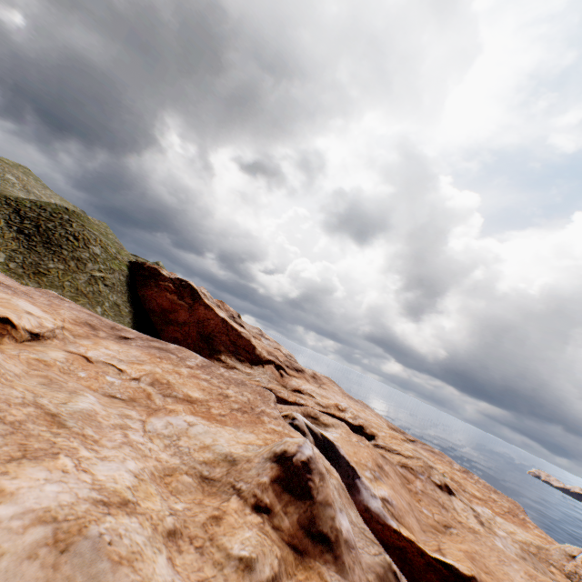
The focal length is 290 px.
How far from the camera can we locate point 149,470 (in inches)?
479

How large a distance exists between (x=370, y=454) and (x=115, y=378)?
20537mm

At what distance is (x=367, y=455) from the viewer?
2373 centimetres

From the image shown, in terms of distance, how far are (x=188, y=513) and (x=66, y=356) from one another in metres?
13.2

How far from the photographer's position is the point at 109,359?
2086 centimetres

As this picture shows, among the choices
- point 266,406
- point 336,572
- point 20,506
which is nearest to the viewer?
point 20,506

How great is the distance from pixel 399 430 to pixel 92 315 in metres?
53.4

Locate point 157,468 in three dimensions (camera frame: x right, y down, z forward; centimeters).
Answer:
(-580, 775, 1268)

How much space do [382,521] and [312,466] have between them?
8271 millimetres

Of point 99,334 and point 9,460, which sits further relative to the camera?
point 99,334

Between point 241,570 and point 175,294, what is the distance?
123 feet

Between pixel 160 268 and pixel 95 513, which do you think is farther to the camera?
pixel 160 268

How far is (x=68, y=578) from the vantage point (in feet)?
21.0

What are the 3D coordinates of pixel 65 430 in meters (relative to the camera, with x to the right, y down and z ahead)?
(-8.64, 5.36, 11.17)

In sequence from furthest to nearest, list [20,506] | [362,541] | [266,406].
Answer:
[266,406] > [362,541] > [20,506]

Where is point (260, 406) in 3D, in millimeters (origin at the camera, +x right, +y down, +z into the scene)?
(-2400, 9061, 22922)

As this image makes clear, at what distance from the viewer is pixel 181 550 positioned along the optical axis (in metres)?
9.22

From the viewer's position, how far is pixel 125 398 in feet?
56.1

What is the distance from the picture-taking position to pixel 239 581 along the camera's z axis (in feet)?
29.8

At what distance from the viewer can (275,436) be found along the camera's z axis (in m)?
19.6

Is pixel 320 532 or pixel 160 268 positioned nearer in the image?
pixel 320 532

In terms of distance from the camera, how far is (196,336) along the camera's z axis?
39.0 m

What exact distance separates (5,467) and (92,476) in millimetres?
2297
